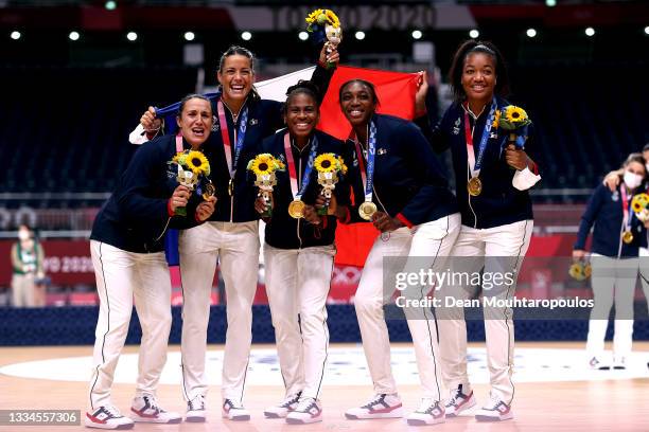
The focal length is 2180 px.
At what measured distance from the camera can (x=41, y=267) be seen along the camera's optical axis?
84.5 ft

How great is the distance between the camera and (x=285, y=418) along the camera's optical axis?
1237 cm

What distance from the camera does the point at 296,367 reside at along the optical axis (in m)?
13.0

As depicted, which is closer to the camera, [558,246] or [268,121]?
[268,121]

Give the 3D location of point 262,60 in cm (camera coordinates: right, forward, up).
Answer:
(-132, 4662, 332)

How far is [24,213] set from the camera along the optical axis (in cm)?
2931

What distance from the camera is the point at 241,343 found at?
13.0 m

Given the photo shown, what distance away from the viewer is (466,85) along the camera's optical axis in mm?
12625

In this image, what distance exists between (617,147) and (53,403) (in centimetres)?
3131

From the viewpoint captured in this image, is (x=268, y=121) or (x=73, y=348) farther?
(x=73, y=348)

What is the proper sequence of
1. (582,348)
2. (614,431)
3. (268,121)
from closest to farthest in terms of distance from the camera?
1. (614,431)
2. (268,121)
3. (582,348)

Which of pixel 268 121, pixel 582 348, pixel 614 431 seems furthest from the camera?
pixel 582 348

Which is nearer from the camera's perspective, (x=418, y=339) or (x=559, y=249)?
(x=418, y=339)

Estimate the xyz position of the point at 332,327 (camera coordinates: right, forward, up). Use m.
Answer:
(0.09, 24.48, -1.25)

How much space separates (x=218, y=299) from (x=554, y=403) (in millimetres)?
10455

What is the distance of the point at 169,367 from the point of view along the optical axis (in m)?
19.1

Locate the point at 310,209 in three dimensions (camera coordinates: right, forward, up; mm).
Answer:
(-81, 12289, 39)

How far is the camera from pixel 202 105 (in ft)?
40.7

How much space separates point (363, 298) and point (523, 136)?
1.33m

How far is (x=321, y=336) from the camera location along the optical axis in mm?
12625

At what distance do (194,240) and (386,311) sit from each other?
7.86 meters

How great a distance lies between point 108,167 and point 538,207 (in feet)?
56.2

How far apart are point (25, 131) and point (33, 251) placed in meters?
19.7
